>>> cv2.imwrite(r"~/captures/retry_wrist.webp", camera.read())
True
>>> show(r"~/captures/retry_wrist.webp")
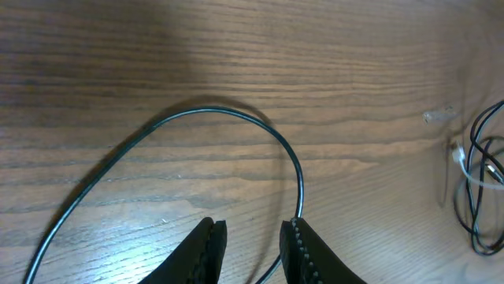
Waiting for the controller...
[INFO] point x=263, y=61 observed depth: 21.3 centimeters.
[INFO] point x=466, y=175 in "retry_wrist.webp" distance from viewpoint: 38.2 centimeters.
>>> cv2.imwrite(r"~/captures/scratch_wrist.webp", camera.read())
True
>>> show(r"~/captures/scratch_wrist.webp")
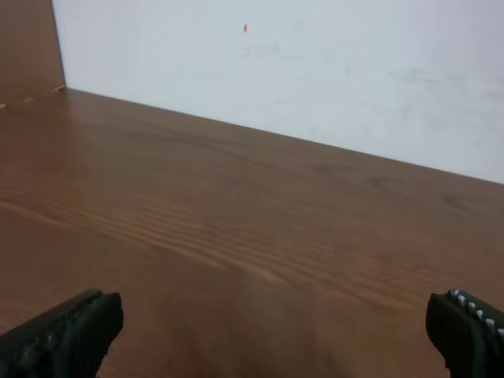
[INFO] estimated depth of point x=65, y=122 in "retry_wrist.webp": 14.8 centimeters.
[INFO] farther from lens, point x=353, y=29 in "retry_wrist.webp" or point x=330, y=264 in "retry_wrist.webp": Point x=353, y=29 in "retry_wrist.webp".
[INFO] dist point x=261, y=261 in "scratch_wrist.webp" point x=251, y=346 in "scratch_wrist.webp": 9.5 centimeters.
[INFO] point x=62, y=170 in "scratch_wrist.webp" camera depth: 44.6 centimeters.
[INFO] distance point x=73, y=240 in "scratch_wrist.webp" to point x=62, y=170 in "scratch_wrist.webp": 14.2 centimeters.
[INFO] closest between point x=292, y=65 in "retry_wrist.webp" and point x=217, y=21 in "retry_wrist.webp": Point x=217, y=21 in "retry_wrist.webp".
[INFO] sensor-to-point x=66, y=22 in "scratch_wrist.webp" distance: 63.8 centimeters.
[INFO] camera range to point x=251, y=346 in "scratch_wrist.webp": 26.3 centimeters.
